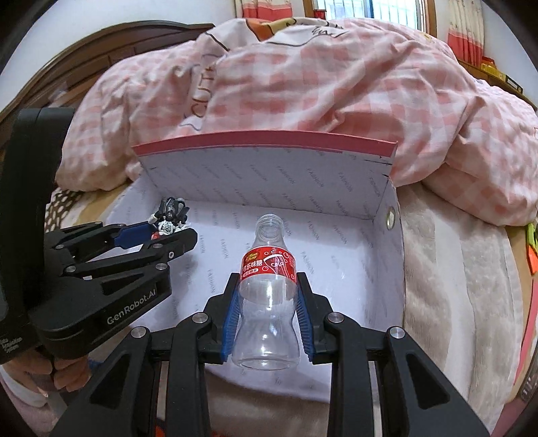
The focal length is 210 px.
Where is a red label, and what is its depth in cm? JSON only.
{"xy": [273, 260], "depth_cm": 10.1}
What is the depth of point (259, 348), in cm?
7.6
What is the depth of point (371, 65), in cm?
14.8
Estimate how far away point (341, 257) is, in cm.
17.5
